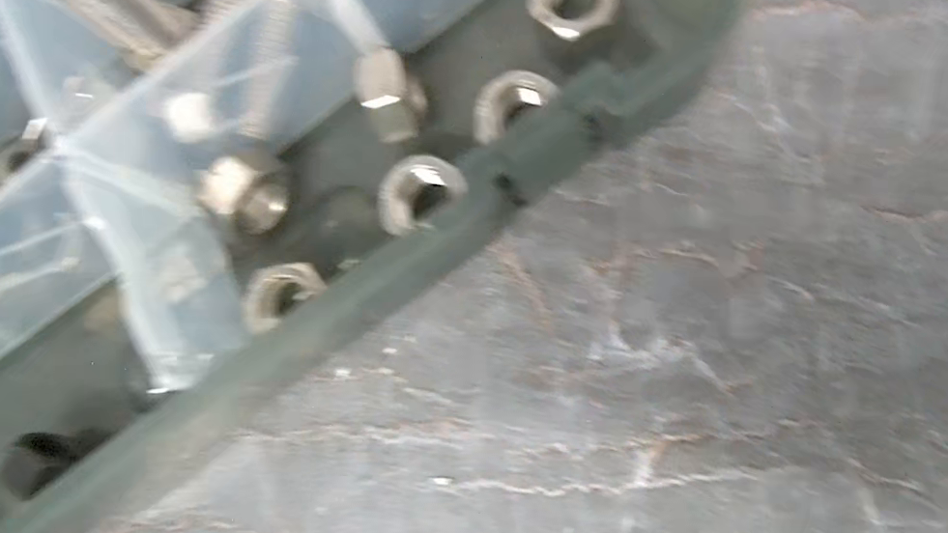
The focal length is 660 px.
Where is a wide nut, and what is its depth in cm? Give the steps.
Location: (245, 196)
Endpoints: (214, 161), (284, 215)
Size in pixels = √((284 − 214)² + (215 − 161)²) = 88 px
True size ≈ 2.4 cm
Depth = focal length × true size ÷ size in pixels = 660 × 2.4 ÷ 88 = 18.0 cm
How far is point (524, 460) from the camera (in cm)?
17.9
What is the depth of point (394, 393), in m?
0.189
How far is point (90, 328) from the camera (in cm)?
21.0
